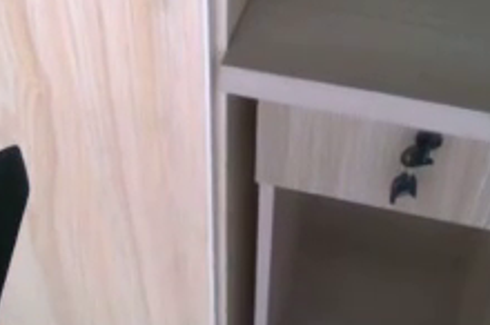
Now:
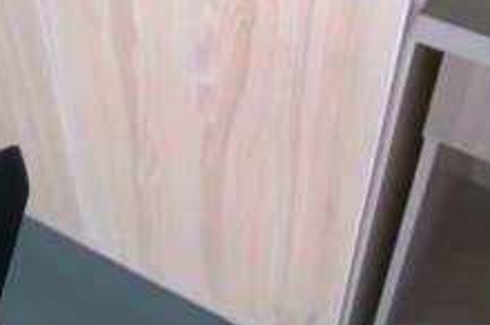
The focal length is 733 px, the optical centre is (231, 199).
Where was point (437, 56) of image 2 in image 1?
[251, 104]
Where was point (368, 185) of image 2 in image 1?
[212, 239]
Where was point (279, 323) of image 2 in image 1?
out of view
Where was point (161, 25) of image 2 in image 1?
out of view
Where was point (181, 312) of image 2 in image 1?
out of view
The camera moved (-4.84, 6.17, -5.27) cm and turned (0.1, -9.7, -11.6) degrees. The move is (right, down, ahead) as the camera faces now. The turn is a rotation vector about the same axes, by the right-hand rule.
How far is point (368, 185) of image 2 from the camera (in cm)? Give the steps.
Same point in image 1: (212, 239)
Lens distortion: small
Without the rotation = (212, 239) rotated by (-0.1, 9.7, 11.6) degrees = (328, 249)
Shift in y = 249 - 185 = 64 px
Pixels from centre = 249 - 199 = 50 px
Depth = (focal length * move down - pixels from centre * move ahead) / shift = (733 * 6.17 - 50 * (-5.27)) / 64 = (4522.61 - (-263.5)) / 64 = 4786.11 / 64 = 74.8 cm
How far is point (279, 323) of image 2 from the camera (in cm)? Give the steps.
Same point in image 1: out of view, so can't triangulate
Depth ≈ 101.5 cm
